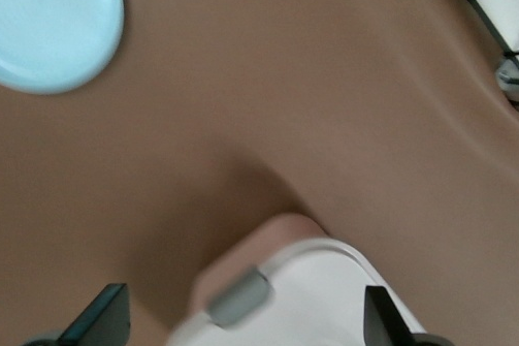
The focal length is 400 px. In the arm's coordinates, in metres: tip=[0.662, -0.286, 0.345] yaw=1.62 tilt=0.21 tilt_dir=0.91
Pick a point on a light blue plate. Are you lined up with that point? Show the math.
Light blue plate: at (31, 4)
Going straight down, the gripper lands at: (217, 144)
Offset right in the picture: about -0.191 m
Offset up in the picture: about 0.165 m
Picture right, in the arm's axes = (cos(yaw), sin(yaw)) = (cos(1.62), sin(1.62)) = (-0.049, 0.999)
Picture up, in the arm's axes = (-sin(yaw), cos(yaw)) = (-0.999, -0.049)
Move = offset right * picture right + offset up * picture up = -0.191 * (-0.049, 0.999) + 0.165 * (-0.999, -0.049) = (-0.155, -0.199) m
New position = tip + move = (0.662, -0.286) + (-0.155, -0.199) = (0.507, -0.485) m
Length of the move = sqrt((-0.155)^2 + (-0.199)^2) = 0.252 m
Lined up (within 0.02 m)? 0.252 >= 0.02, so no
